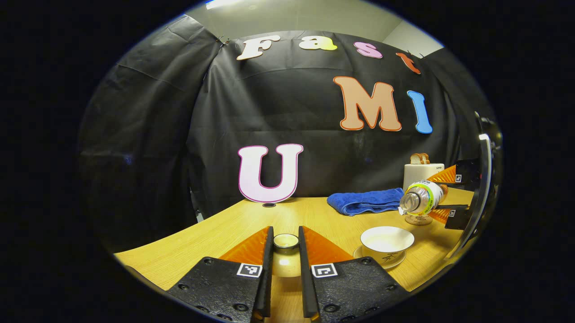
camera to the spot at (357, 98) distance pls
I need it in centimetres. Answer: 54.7 cm
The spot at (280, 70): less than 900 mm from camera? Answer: yep
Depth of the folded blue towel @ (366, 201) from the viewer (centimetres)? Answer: 42.1 cm
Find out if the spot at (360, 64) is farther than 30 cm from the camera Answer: yep
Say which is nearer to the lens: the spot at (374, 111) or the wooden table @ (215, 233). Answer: the wooden table @ (215, 233)
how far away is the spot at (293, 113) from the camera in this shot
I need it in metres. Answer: 0.618 m
